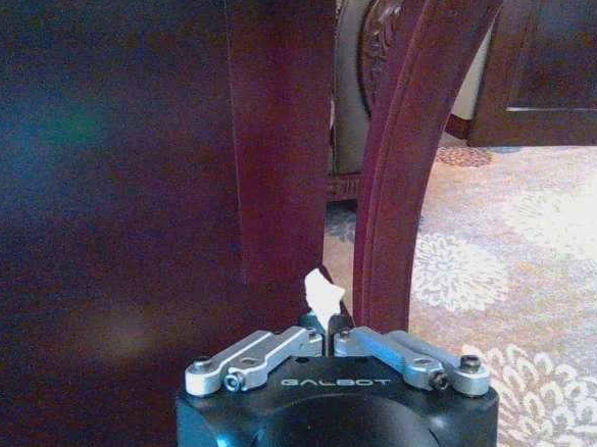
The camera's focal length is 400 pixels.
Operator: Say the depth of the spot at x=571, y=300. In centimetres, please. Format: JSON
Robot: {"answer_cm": 94.1}
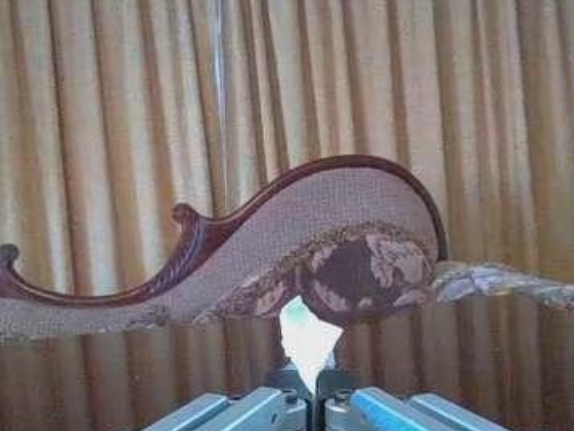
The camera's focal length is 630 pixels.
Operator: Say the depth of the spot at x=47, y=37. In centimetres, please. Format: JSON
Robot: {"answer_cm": 241.5}
